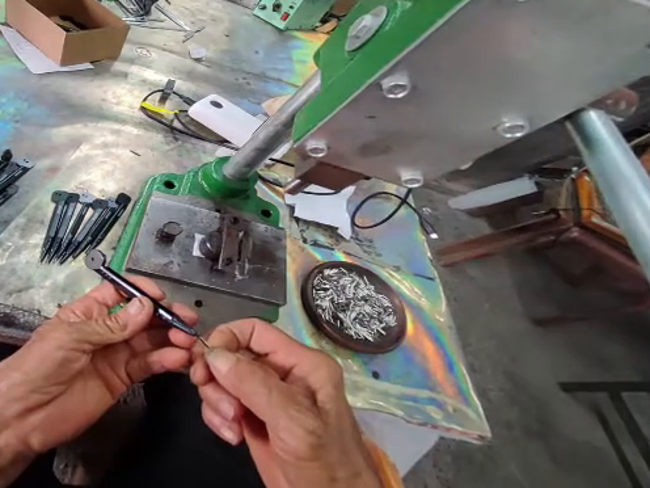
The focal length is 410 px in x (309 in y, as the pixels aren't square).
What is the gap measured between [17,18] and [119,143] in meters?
0.291

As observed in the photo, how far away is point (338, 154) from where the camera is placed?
0.737 feet

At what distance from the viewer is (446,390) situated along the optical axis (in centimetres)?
54.3

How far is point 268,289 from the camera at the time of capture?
16.05 inches

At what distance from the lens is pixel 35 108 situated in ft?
1.277

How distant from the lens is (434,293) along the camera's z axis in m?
0.616

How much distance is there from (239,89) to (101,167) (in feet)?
1.126

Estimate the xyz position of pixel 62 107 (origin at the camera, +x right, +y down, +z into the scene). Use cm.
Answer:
(-31.0, -21.7, 41.6)

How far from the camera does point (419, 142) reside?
0.718 feet

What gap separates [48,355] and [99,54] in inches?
20.87

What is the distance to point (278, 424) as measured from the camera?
0.704ft

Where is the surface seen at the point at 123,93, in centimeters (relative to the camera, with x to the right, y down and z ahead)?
(-25.6, -26.5, 48.2)

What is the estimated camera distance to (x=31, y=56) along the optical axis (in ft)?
1.322

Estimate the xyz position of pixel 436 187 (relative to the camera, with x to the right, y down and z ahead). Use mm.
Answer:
(424, -314, 1921)

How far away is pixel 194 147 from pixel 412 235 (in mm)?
344

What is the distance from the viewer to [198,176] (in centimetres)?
44.8
